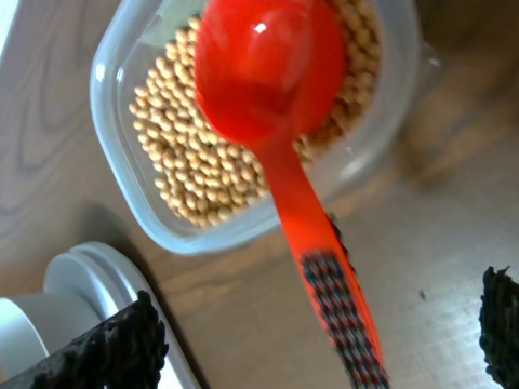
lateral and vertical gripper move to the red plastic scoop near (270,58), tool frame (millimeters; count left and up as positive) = (16, 61)
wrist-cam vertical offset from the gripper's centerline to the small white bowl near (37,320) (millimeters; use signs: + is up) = -122
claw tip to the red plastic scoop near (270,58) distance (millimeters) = 103
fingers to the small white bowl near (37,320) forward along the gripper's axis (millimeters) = 122
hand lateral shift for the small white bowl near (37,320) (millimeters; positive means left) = 203
